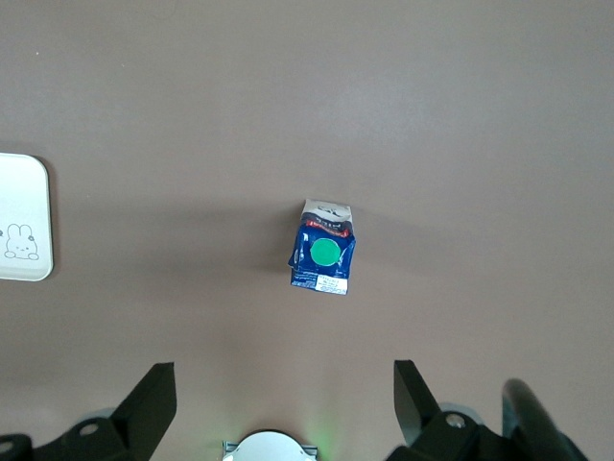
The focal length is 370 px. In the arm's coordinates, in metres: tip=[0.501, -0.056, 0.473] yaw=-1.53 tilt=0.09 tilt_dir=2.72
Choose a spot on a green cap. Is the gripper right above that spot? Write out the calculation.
Green cap: at (324, 250)
Spot straight below the gripper: (307, 234)
Gap right in the picture ≈ 0.020 m
Gap up in the picture ≈ -0.016 m
Picture right, in the arm's axes = (cos(yaw), sin(yaw)) = (cos(-1.53), sin(-1.53)) = (0.041, -0.999)
Picture up, in the arm's axes = (-sin(yaw), cos(yaw)) = (0.999, 0.041)
Move = gap right * picture right + gap up * picture up = 0.020 * (0.041, -0.999) + (-0.016) * (0.999, 0.041) = (-0.015, -0.021) m
Goal = tip + move = (0.501, -0.056) + (-0.015, -0.021) = (0.486, -0.077) m
Distance to move = sqrt((-0.015)^2 + (-0.021)^2) = 0.026 m
Lined up (within 0.02 m)? 0.026 >= 0.02, so no
